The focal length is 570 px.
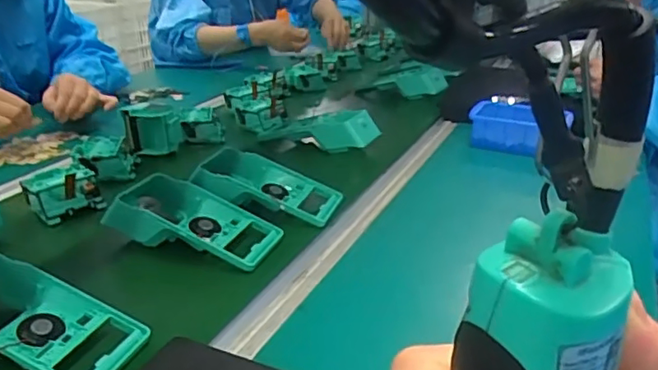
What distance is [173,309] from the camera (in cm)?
58.4

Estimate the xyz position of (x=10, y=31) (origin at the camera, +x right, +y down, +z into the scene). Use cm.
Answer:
(-59.0, -28.4, 107.4)

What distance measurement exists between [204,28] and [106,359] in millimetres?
988

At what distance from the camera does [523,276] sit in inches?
5.40

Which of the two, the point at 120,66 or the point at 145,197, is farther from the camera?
the point at 120,66

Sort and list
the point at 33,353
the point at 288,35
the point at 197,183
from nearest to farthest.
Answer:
the point at 33,353
the point at 197,183
the point at 288,35

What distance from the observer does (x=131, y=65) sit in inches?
77.82

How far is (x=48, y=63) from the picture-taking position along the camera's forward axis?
112.5 centimetres

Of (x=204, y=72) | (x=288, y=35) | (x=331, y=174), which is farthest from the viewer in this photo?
(x=204, y=72)

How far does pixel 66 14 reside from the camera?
1.112 m

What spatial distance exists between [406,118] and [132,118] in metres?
0.520

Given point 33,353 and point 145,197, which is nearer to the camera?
point 33,353

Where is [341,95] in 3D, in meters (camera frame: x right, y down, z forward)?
(0.027, -0.187, 1.204)

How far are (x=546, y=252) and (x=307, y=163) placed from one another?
749 mm

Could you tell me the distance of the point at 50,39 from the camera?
1.109m

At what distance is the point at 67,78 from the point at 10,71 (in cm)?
18.1

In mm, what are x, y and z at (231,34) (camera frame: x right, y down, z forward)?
(-217, -334, 1287)

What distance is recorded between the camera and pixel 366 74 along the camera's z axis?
1406 millimetres

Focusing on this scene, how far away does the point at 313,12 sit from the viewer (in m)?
1.589

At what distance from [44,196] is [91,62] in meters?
0.477

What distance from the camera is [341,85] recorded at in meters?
1.247

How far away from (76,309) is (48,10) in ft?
2.628

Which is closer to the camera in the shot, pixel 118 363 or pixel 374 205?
pixel 118 363
